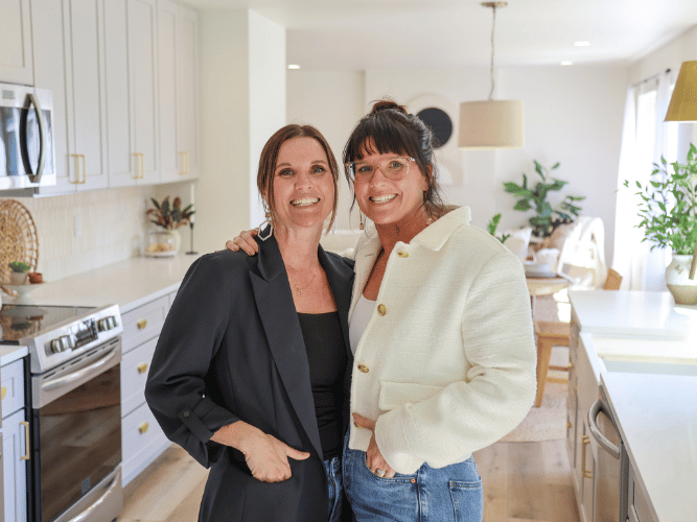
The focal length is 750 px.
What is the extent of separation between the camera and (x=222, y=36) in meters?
4.82

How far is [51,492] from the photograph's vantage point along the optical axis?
260cm

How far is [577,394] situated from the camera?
317cm

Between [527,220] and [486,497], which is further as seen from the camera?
[527,220]

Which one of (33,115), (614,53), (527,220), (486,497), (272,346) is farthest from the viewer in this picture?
(527,220)

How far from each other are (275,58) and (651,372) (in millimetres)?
3670

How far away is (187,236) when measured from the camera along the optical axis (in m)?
5.04

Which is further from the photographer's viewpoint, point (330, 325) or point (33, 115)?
point (33, 115)

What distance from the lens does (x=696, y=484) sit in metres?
1.37

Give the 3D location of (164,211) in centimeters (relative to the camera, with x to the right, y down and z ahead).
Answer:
(-117, -32, 474)

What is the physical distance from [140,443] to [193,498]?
1.18ft

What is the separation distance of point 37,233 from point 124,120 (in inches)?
31.5

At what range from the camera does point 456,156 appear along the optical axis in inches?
364

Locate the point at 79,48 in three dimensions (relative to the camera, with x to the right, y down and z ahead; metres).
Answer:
(-1.24, -0.98, 3.42)

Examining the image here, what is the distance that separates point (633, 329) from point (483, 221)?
6312 mm

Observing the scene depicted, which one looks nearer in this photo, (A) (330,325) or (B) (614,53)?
(A) (330,325)

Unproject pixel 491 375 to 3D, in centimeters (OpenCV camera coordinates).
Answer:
(25, 20, 132)

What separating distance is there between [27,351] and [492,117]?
372 cm

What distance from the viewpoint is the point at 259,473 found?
56.5 inches

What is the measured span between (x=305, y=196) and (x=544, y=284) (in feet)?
12.5

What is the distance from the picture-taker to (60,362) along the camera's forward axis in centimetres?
259

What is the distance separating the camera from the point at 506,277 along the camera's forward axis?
1.37 meters

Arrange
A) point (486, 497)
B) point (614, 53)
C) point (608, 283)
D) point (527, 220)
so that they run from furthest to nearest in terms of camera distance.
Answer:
point (527, 220), point (614, 53), point (608, 283), point (486, 497)
